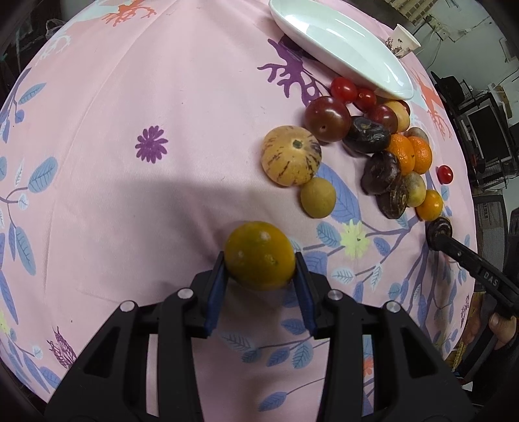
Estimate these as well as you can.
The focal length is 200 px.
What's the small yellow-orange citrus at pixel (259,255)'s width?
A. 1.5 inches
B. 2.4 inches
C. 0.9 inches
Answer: A
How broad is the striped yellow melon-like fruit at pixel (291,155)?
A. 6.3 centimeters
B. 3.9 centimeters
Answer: B
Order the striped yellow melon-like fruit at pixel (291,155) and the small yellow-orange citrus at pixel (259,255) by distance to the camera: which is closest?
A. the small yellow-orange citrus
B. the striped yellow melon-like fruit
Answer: A
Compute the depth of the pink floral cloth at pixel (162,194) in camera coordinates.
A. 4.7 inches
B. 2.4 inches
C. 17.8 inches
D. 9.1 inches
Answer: A
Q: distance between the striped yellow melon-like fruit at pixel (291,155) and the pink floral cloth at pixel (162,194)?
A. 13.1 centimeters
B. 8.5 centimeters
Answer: B
